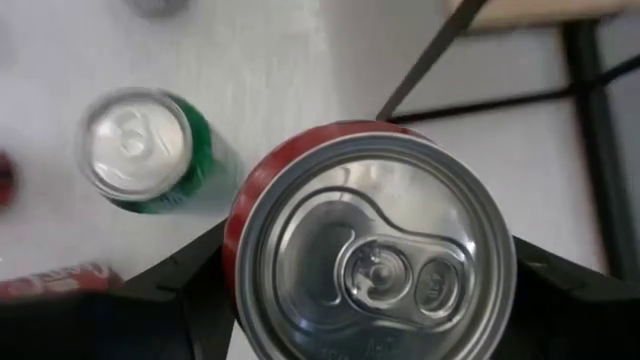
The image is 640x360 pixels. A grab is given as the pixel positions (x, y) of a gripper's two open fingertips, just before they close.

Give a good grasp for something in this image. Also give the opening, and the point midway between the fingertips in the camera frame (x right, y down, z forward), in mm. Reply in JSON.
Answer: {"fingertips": [[125, 227], [200, 94]], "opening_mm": 86, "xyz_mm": [-88, -12, 184]}

